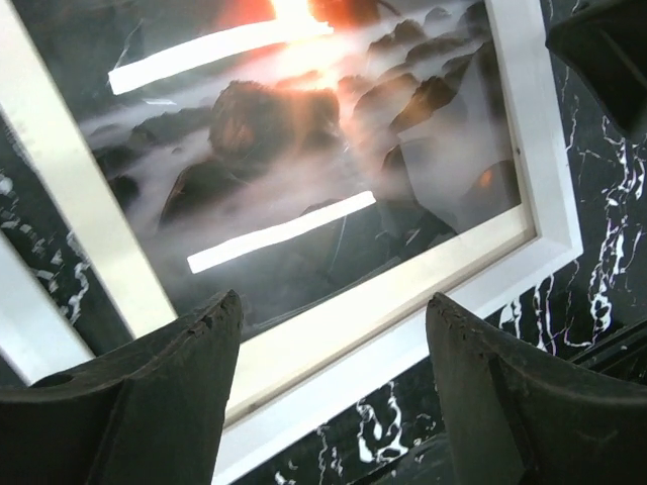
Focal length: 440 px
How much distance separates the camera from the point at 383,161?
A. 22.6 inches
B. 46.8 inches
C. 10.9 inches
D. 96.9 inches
C. 10.9 inches
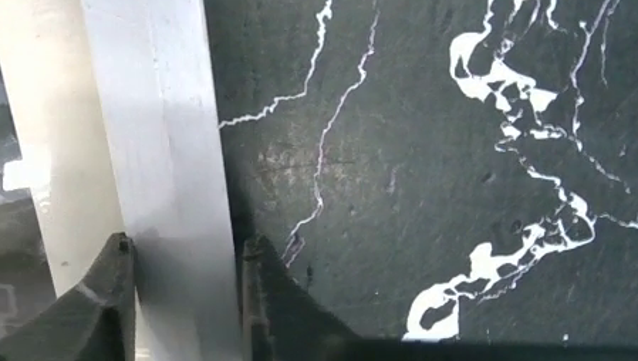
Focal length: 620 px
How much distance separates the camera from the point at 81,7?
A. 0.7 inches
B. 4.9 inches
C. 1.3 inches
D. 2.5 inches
B. 4.9 inches
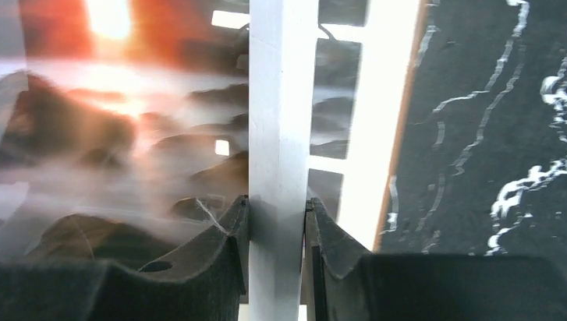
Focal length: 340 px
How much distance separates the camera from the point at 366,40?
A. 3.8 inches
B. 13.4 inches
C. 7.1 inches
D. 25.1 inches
C. 7.1 inches
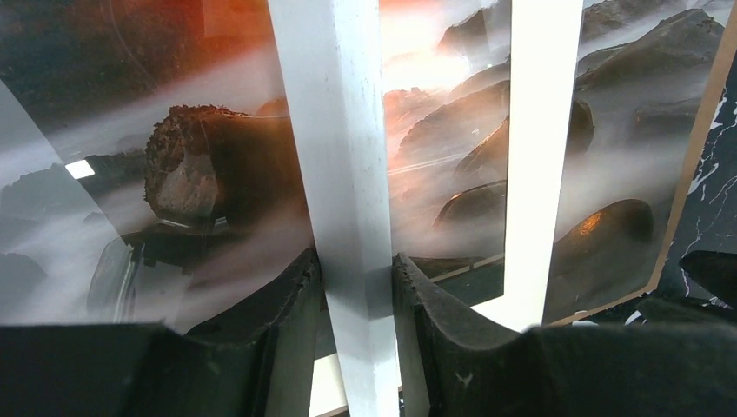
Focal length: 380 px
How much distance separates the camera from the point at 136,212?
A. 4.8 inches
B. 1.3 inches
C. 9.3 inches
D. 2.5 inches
A. 4.8 inches
